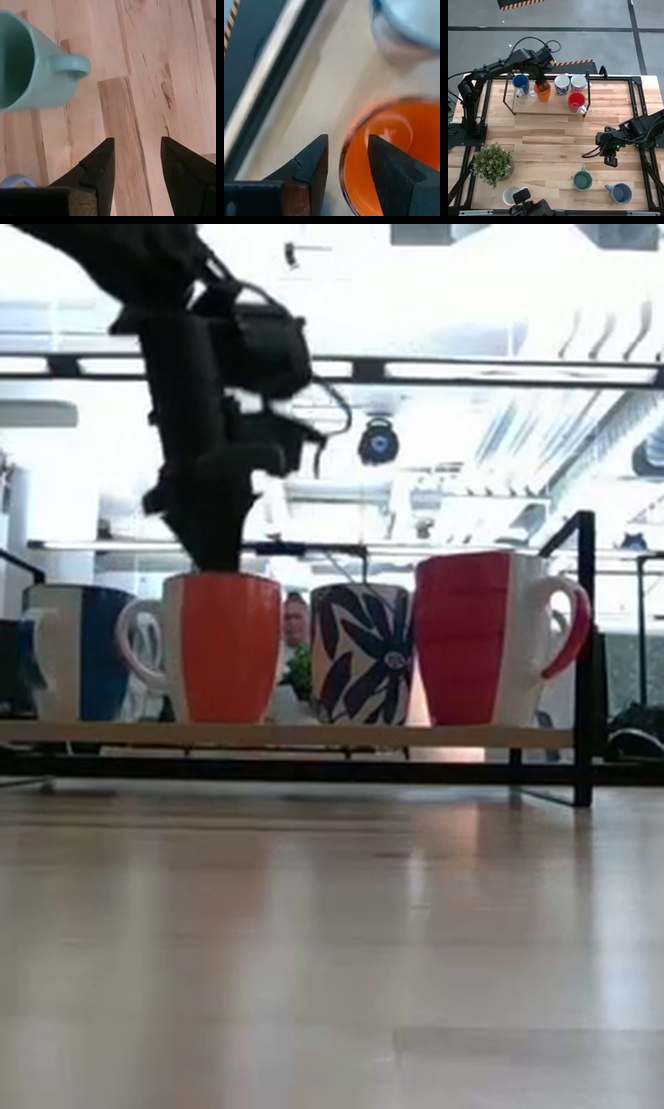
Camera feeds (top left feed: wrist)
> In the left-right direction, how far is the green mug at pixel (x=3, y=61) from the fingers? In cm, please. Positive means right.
-13.9
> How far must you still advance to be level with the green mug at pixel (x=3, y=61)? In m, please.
0.131
